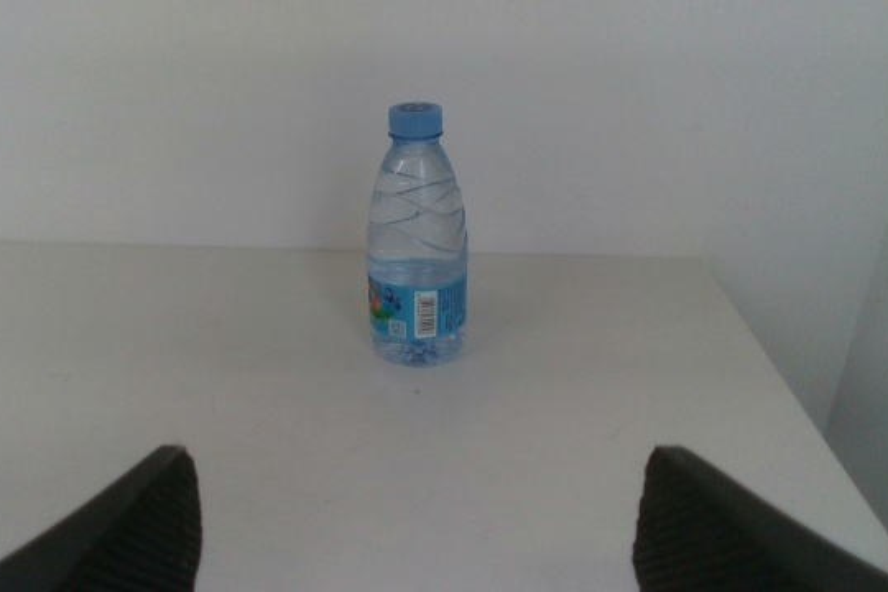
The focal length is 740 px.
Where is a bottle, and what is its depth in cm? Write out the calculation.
Pixel: (416, 247)
Edge pixels: (416, 102), (416, 364)
Span in the image = 364 - 102 = 262 px
Actual span ≈ 16.7 cm
Depth = focal length * actual span / span in the image = 740 * 16.7 / 262 = 47.2 cm
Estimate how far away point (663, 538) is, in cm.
10.9
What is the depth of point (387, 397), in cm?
46.8
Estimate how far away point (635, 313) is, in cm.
56.1
